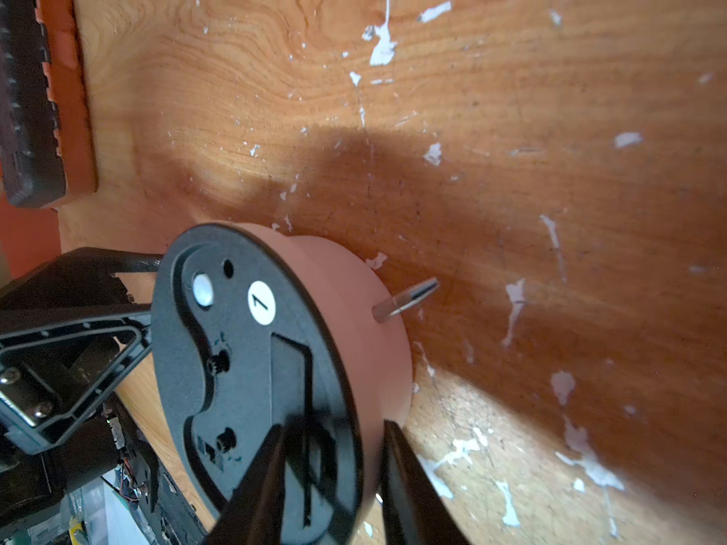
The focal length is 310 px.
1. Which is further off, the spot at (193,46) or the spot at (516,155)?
the spot at (193,46)
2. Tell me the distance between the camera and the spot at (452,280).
roughly 113 mm
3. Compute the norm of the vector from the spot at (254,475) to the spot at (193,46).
roughly 225 mm
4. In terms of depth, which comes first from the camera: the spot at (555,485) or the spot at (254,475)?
the spot at (254,475)
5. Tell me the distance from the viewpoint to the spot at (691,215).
roughly 80 mm
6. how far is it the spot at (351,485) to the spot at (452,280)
roughly 69 mm
